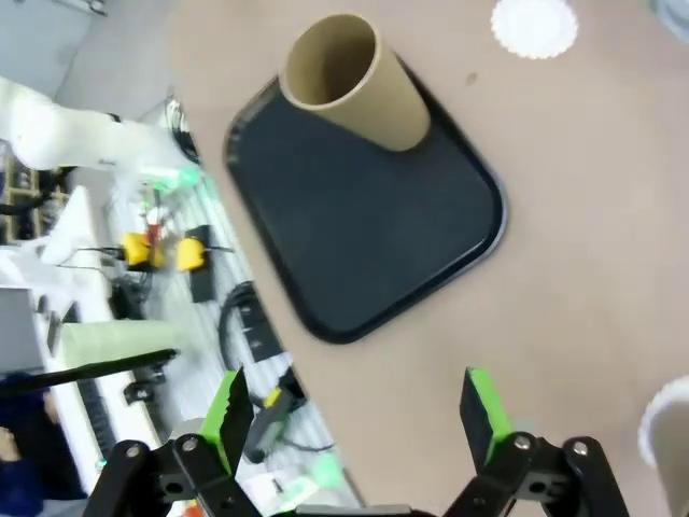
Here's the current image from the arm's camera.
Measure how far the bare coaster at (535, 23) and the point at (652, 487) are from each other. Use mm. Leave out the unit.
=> 511
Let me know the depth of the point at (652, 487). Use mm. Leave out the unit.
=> 269
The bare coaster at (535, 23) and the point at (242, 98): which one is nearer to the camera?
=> bare coaster at (535, 23)
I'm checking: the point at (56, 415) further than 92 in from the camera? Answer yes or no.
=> no
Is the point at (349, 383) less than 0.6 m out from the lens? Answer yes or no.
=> yes
